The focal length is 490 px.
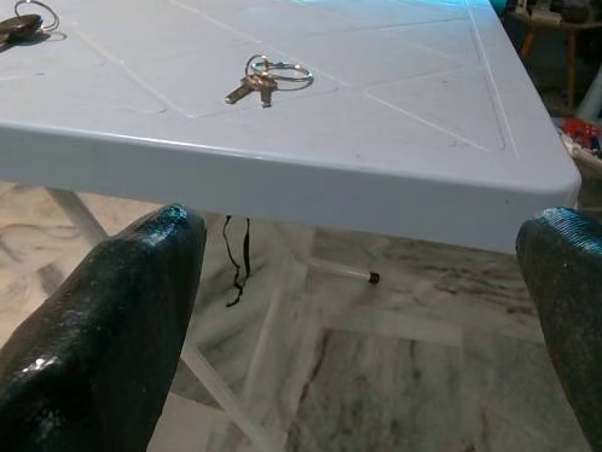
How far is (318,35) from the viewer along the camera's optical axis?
400mm

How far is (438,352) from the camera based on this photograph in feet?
3.34

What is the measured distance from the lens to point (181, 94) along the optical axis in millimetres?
298

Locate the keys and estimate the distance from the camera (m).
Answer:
(262,80), 0.319 m

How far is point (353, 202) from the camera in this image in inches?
9.99

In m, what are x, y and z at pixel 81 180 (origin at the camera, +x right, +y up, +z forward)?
(-0.126, 0.026, 0.287)

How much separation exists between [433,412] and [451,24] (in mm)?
719

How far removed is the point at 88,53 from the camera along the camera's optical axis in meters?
0.35

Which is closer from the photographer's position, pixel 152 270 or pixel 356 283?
pixel 152 270

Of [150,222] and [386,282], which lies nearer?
[150,222]

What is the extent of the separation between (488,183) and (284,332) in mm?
864

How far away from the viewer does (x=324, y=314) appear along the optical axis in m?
1.09

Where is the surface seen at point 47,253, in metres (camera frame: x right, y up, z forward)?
(-0.622, -0.065, 1.240)

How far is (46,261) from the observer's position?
1217 millimetres

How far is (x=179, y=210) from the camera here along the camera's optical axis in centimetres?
9.7

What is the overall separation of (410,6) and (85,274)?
1.727ft

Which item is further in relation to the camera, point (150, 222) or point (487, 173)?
point (487, 173)

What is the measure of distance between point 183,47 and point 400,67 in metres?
0.16
